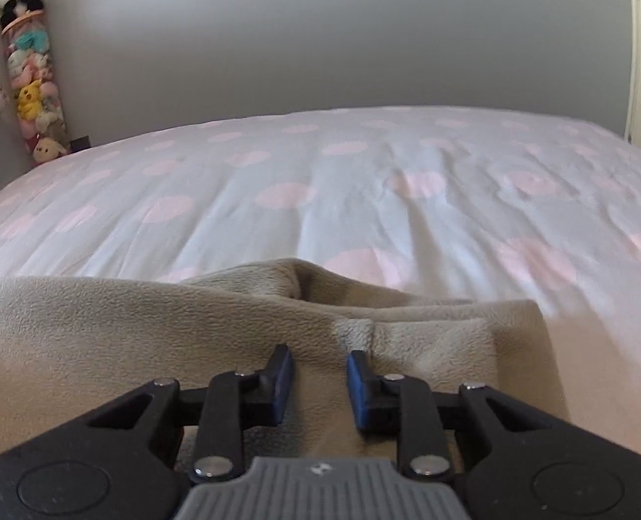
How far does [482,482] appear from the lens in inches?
1.93

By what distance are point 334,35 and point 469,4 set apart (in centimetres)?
60.5

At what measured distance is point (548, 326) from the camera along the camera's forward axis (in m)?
0.211

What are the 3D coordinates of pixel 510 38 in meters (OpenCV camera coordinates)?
(0.825, -0.986, 1.244)

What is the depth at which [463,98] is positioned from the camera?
4.643 feet

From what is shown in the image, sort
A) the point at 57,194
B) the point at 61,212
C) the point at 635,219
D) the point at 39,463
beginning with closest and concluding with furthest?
the point at 39,463, the point at 635,219, the point at 61,212, the point at 57,194

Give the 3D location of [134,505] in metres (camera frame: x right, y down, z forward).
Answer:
(-0.029, 0.038, 0.042)

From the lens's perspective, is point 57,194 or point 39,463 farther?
point 57,194

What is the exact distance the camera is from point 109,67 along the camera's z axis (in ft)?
4.486

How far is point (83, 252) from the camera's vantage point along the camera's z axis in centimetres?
35.6

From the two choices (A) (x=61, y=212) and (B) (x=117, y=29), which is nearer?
(A) (x=61, y=212)

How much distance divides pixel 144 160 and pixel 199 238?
15.27 inches

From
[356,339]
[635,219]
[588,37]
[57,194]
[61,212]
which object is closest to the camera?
[356,339]

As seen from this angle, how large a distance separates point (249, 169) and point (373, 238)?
0.264 meters

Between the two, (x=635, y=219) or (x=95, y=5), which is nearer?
(x=635, y=219)

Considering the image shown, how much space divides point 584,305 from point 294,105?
4.831ft

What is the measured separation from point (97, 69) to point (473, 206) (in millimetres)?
1817

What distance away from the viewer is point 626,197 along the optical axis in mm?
367

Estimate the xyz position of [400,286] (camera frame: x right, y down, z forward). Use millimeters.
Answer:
(58, 19, 264)

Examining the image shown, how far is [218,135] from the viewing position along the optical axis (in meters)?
0.720

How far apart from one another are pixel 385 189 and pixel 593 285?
9.61 inches

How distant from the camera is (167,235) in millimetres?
365

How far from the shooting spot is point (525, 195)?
37.8 cm
